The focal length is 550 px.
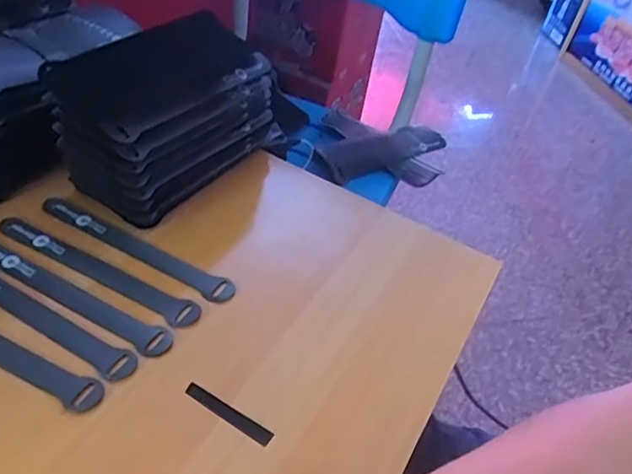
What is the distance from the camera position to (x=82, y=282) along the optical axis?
0.465 meters

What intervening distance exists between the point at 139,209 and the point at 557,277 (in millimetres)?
1331

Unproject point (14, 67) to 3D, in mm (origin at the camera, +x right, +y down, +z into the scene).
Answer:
(-286, -161, 521)

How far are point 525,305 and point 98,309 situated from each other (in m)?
1.140

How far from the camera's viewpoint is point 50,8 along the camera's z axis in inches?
26.04

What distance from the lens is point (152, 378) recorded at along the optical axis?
402mm

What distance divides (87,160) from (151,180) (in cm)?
5.8

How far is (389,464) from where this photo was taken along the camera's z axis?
37.2 centimetres

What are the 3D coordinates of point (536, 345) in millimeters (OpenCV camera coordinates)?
(507, 250, 1255)

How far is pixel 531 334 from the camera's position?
1.274 metres

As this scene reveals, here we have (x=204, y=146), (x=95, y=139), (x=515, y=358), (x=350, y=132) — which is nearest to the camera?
(x=95, y=139)

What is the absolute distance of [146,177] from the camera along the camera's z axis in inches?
19.28

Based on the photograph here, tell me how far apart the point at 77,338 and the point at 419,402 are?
10.56 inches

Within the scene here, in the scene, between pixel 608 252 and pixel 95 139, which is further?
pixel 608 252

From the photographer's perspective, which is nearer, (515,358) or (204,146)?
(204,146)

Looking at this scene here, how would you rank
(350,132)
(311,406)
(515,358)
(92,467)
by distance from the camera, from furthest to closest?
(515,358)
(350,132)
(311,406)
(92,467)

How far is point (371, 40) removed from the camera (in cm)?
152.8

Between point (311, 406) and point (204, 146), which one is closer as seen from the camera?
point (311, 406)

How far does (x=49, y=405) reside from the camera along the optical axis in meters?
0.382

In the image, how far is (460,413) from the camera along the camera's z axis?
1023mm

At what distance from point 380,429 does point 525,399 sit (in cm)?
82.1

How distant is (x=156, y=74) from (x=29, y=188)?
0.170 metres

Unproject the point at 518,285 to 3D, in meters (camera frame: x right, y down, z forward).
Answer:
(0.521, 0.125, 1.401)
